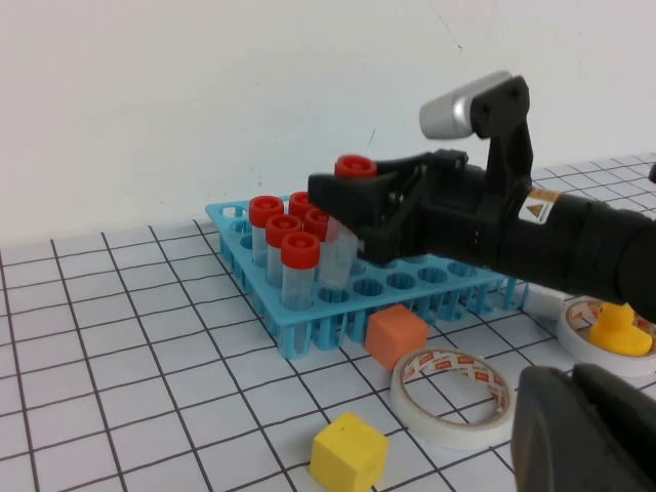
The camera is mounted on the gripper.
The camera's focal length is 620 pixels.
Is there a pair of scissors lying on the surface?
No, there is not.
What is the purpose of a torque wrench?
A torque wrench is used to tighten a fastener to a specified torque.
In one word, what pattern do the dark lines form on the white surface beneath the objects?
Grid
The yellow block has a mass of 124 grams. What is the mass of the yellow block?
The yellow block has a mass of 124 grams.
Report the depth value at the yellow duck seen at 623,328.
Roughly 53.0 cm
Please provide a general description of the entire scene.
A black robotic gripper reaches in from the right over a blue rack holding several clear tubes with red caps. Around the rack, on a white surface marked with dark lines, are an orange-red block, a yellow block, ring-shaped rolls and a yellow toy duck. A plain, pale wall stands in the background.
